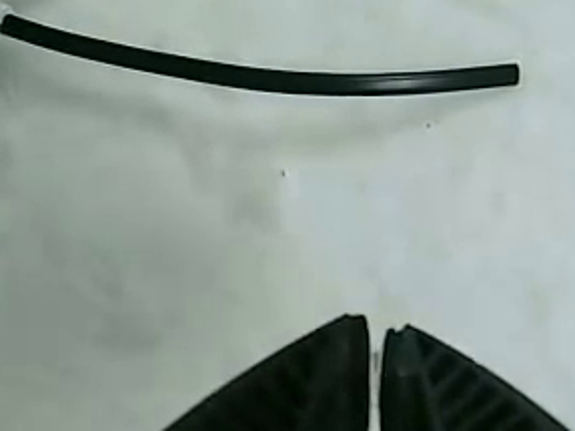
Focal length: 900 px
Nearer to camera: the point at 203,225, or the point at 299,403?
point at 299,403

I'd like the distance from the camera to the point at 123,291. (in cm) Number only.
23.6

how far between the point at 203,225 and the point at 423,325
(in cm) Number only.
6.1

